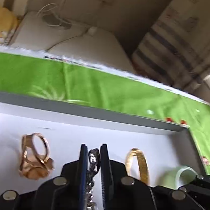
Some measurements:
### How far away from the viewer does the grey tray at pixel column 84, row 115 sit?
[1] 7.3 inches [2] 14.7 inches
1

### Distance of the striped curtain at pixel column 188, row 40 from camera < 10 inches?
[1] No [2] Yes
1

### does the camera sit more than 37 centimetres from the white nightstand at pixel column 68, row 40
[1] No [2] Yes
2

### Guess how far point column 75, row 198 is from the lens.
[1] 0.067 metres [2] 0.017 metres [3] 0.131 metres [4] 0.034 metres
1

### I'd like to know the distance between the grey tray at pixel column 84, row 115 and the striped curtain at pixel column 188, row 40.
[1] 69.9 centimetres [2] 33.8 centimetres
1

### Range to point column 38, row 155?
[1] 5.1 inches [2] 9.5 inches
1

